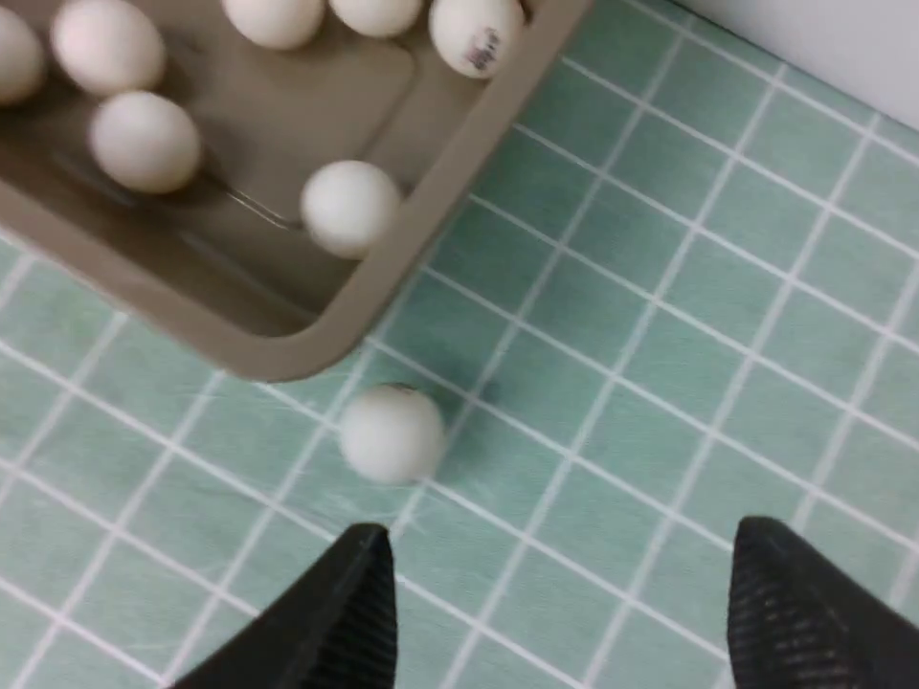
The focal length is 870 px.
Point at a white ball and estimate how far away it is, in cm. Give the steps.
Pixel: (391, 427)
Opposite edges: (340, 434), (444, 434)
Apparent span = 444 − 340 = 104 px
Physical span ≈ 4.0 cm
Depth = focal length × physical span ÷ apparent span = 870 × 4.0 ÷ 104 = 33.5 cm
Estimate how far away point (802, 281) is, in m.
0.382
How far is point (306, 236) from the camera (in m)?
0.367
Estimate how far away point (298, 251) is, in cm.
36.6
